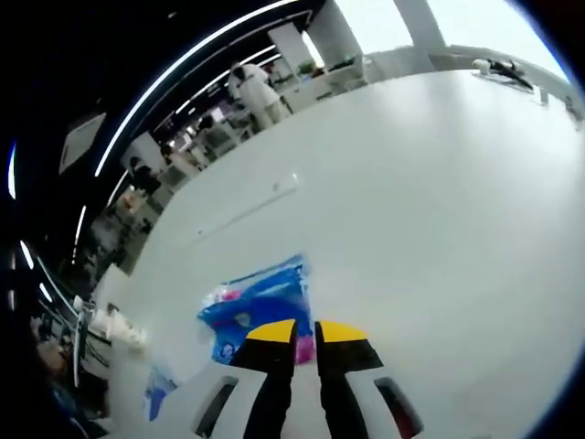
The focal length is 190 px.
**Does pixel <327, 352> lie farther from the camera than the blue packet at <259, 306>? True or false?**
False

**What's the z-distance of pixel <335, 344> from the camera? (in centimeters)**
Pixel <335, 344> appears at a camera distance of 7.8 centimeters.

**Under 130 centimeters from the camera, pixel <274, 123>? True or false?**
False

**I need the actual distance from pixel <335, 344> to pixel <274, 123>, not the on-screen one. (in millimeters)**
Straight-line distance, pixel <335, 344> to pixel <274, 123>: 2706 millimeters.

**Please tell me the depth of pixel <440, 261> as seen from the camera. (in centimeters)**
In this image, the depth of pixel <440, 261> is roughly 14.7 centimeters.

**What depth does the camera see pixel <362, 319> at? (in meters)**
From where the picture was taken, pixel <362, 319> is about 0.152 meters away.

